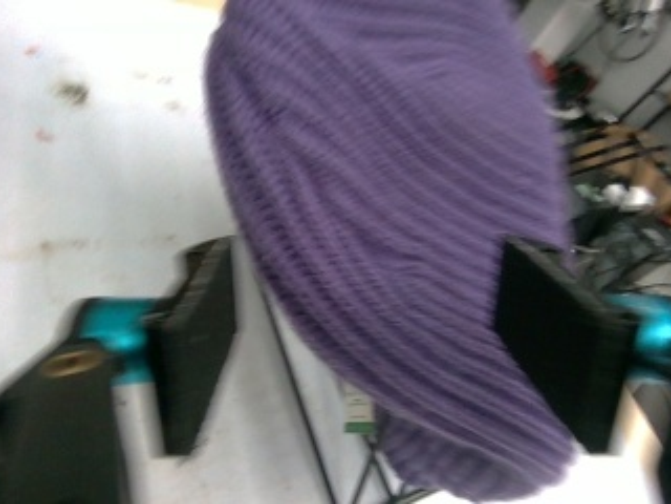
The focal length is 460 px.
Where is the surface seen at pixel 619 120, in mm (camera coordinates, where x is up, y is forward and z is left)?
(811, 2865, -1754)

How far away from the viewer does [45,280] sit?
234 millimetres

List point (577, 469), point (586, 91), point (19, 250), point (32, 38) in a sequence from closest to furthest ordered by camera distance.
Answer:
point (19, 250) < point (577, 469) < point (32, 38) < point (586, 91)

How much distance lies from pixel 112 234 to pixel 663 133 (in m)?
3.233

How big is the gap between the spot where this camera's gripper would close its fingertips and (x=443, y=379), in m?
0.039

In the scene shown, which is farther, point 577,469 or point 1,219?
point 577,469

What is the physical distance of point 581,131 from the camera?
2.880 m

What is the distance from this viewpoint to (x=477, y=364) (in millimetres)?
126

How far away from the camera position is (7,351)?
20.6 cm

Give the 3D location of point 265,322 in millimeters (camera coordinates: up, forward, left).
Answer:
(-43, 278, 43)

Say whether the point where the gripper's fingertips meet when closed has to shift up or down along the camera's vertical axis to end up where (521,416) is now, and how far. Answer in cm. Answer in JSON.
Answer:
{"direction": "down", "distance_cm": 3.9}

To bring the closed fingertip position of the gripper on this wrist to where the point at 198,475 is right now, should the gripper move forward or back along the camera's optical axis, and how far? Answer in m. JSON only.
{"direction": "forward", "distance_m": 0.097}

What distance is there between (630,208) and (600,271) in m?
0.226

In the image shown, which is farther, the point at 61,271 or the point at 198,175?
the point at 198,175

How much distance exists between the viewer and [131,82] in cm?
36.4

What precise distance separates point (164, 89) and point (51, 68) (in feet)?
0.273

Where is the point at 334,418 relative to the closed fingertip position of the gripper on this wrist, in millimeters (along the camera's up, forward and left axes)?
(-88, 146, 5)

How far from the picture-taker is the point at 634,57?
2.799 meters

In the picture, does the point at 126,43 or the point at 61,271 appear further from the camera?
the point at 126,43

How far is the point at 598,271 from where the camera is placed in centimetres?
158.1

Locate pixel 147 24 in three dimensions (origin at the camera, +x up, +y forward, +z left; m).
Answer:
(0.219, 0.430, 0.181)

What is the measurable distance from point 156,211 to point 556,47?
10.065 ft

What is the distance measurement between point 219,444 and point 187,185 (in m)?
0.179

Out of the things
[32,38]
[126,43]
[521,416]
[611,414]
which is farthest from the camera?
[126,43]

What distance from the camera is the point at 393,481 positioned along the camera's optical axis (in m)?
0.249

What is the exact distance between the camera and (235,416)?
23.5cm
